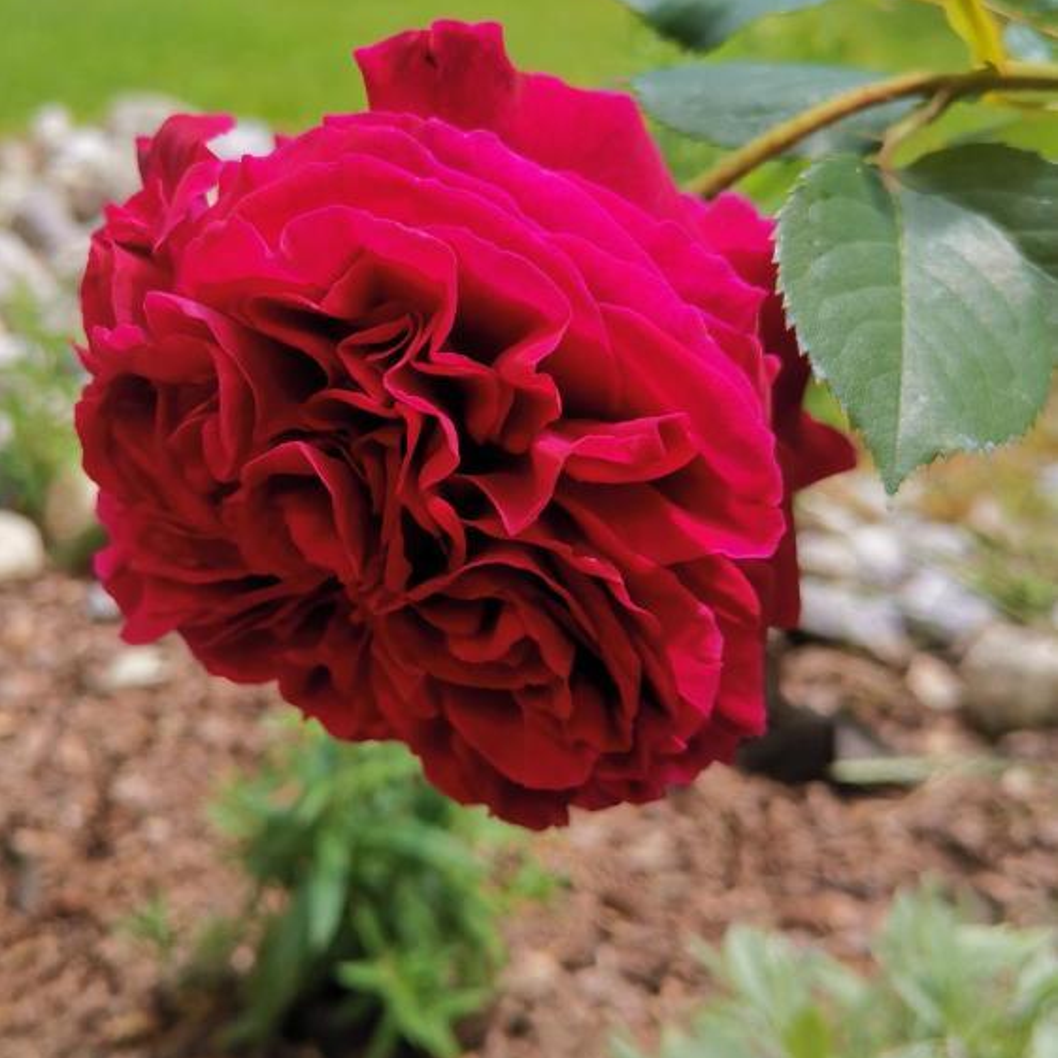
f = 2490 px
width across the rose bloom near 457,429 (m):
0.102
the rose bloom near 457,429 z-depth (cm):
30.2
